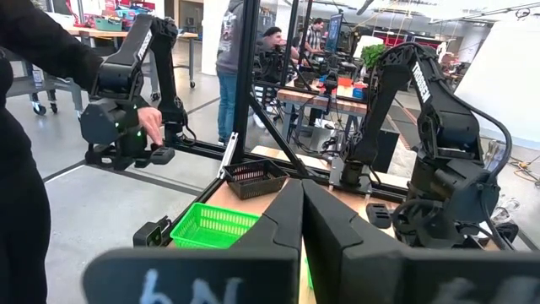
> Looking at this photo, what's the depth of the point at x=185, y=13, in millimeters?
About 5039 millimeters
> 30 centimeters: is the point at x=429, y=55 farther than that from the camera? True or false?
True
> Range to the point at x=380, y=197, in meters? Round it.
About 0.80 meters
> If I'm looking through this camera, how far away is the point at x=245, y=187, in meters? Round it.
About 0.70 meters
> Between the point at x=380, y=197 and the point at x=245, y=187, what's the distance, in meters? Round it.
About 0.41 meters
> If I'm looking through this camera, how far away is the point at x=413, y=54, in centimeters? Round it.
About 53 centimeters
